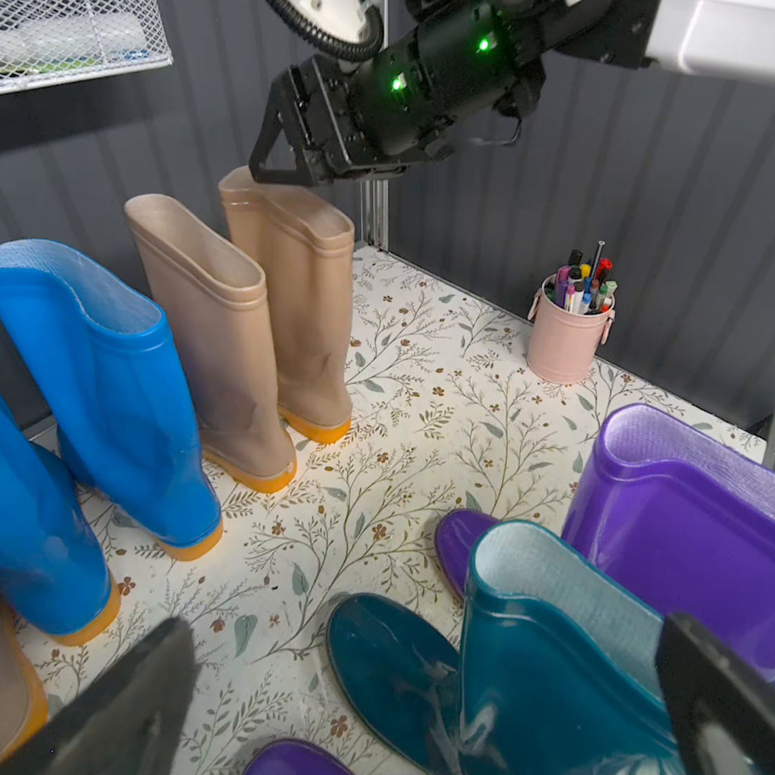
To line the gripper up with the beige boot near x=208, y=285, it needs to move 16 centimeters to the left.
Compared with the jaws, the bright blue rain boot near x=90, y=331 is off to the left.
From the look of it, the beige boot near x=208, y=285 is 35 centimeters from the camera.
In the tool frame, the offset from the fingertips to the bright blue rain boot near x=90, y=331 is 21 centimeters to the left, 3 centimeters down and 21 centimeters forward.
